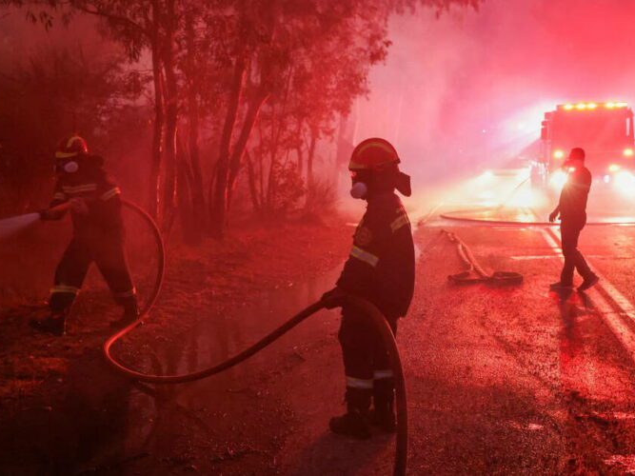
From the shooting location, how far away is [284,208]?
16.5 metres

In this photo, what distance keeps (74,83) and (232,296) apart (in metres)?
5.36

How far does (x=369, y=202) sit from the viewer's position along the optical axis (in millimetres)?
4386

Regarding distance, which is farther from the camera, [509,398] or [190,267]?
[190,267]

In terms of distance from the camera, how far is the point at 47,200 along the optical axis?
10793 millimetres

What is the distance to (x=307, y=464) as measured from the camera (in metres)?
3.83

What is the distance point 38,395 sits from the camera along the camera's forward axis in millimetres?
5012

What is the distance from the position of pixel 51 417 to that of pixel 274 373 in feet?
5.59

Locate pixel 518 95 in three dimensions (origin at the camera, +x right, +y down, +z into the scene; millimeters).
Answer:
(16148, -11440, 54132)

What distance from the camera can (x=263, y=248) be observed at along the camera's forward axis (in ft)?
42.5

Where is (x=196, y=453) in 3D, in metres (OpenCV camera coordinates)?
(-0.71, 1.27, 3.99)

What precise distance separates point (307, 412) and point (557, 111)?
67.3 ft

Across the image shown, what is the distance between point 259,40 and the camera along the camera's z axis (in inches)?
421

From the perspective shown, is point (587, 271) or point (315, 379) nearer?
point (315, 379)

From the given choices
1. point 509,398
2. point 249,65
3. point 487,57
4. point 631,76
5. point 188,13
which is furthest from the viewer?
point 487,57

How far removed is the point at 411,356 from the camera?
19.0 feet

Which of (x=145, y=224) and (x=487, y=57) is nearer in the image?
(x=145, y=224)

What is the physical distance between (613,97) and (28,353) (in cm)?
3886

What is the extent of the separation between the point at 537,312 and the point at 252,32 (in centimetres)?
620

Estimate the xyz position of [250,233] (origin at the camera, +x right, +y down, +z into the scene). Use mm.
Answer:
(-1458, -94, 14826)

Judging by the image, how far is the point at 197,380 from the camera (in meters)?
5.20

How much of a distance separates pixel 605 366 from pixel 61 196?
16.6ft

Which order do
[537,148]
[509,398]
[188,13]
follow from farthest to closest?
[537,148] > [188,13] > [509,398]
